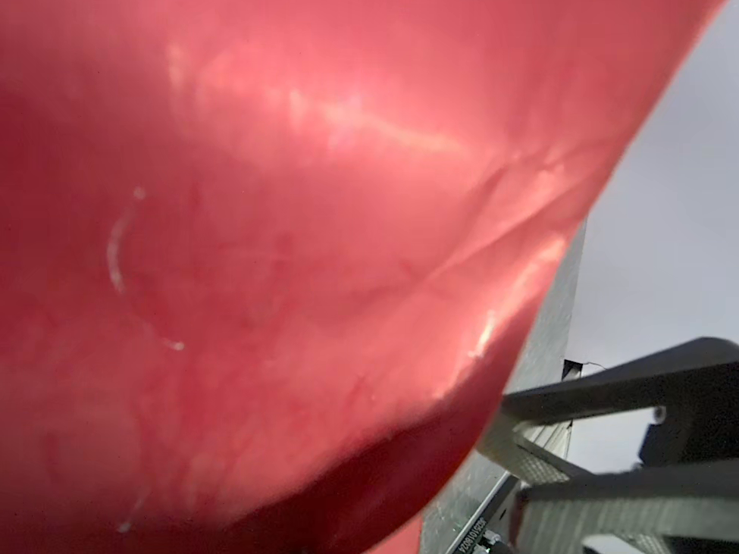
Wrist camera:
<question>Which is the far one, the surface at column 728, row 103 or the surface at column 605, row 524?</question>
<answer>surface at column 728, row 103</answer>
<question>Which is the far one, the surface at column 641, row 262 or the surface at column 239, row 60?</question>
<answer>surface at column 641, row 262</answer>
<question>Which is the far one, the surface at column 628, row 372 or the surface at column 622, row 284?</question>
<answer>surface at column 622, row 284</answer>
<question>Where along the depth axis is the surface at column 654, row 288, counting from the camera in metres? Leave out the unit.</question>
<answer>0.58</answer>
